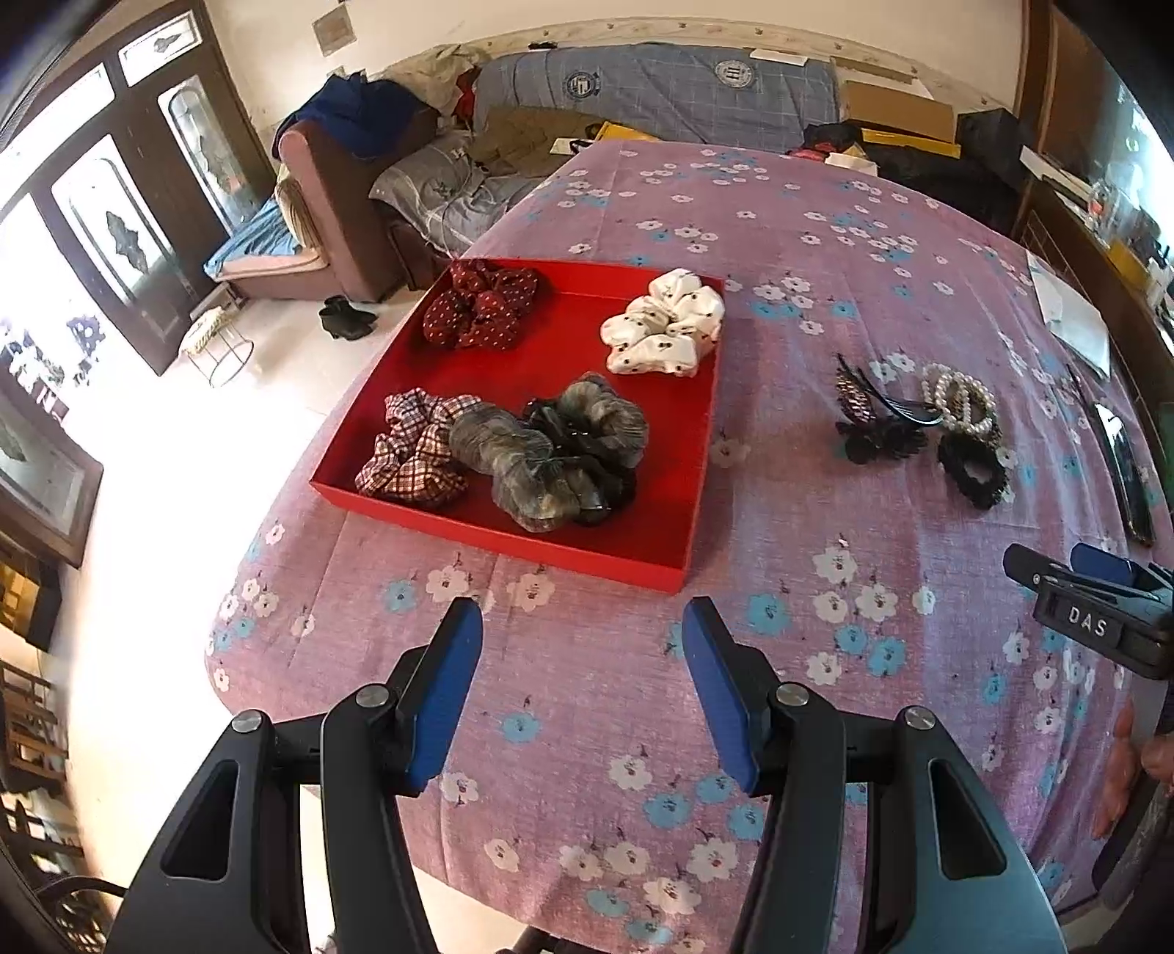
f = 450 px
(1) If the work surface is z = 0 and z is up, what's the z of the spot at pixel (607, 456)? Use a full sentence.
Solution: The spot at pixel (607, 456) is 4.1 centimetres above the work surface.
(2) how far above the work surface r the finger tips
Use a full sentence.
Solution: To bring its tips level with the work surface, the hand must descend 10.1 centimetres.
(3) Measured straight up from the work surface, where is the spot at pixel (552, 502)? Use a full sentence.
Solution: The spot at pixel (552, 502) is 4.1 centimetres above the work surface.
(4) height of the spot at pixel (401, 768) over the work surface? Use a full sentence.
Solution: Measured up from the work surface, the spot at pixel (401, 768) is at 15.9 centimetres.
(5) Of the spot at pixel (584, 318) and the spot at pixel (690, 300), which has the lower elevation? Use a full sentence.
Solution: Of the spot at pixel (584, 318) and the spot at pixel (690, 300), the spot at pixel (584, 318) is lower.
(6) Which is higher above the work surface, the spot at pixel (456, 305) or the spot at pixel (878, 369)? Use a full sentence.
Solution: The one that's higher is the spot at pixel (456, 305).
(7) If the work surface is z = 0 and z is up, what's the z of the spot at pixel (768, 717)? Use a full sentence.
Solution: Measured up from the work surface, the spot at pixel (768, 717) is at 14.9 centimetres.
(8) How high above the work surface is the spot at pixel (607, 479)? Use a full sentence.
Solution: Measured up from the work surface, the spot at pixel (607, 479) is at 2.8 centimetres.
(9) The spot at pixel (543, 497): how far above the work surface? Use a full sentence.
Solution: Relative to the work surface, the height of the spot at pixel (543, 497) is 4.4 centimetres.
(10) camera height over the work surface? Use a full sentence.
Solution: The lens's height over the work surface is 23.1 centimetres.
